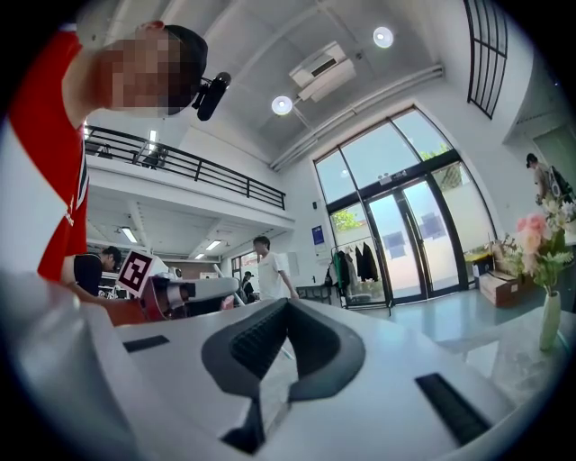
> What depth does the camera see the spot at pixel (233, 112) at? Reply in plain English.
Its depth is about 10.0ft.
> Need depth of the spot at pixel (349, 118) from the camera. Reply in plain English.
Its depth is about 9.7ft.
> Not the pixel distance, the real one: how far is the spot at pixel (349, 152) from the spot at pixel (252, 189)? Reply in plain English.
About 9.2ft.
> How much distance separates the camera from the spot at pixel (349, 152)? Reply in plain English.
Roughly 10.6ft.
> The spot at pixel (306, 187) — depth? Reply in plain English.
Its depth is about 12.2ft.
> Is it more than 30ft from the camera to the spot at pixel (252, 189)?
No.
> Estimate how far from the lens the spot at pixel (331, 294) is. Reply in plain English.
It's 9.3ft away.
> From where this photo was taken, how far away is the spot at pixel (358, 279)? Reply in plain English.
That's 8.6ft.
